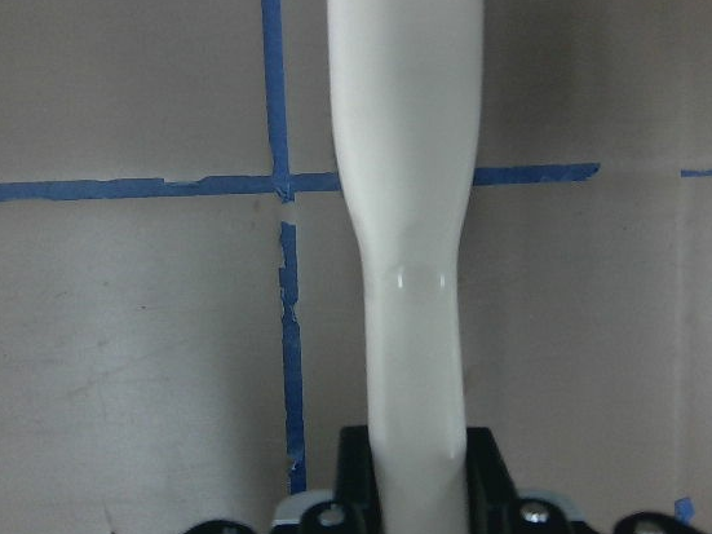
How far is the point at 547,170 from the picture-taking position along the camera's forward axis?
346mm

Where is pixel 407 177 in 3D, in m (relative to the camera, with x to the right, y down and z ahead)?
(0.012, -0.021, 0.141)

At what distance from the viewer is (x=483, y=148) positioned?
34.0cm

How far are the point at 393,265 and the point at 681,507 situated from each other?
1.127 ft

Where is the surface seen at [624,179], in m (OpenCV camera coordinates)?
(0.160, -0.052, 0.352)

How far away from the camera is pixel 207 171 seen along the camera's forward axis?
325mm

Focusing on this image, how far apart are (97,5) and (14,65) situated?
0.171 feet

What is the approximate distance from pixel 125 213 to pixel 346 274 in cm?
12.4

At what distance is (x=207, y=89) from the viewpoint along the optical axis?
320 mm

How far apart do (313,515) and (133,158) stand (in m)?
0.255

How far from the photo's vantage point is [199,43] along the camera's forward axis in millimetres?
317

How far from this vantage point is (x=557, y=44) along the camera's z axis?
33.8 centimetres

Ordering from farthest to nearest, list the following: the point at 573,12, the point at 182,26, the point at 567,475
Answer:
the point at 567,475, the point at 573,12, the point at 182,26

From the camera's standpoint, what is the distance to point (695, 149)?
13.95 inches

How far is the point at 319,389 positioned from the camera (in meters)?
0.345

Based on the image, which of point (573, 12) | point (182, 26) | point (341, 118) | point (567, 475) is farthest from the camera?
point (567, 475)

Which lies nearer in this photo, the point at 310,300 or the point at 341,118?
the point at 341,118

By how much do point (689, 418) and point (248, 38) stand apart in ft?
1.141

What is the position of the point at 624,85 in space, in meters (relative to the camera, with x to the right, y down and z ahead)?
(0.157, -0.106, 0.345)

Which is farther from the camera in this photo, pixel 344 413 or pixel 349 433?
pixel 344 413

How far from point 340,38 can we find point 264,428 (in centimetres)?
25.4

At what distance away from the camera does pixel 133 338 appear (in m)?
0.331

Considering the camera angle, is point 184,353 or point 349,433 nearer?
point 349,433
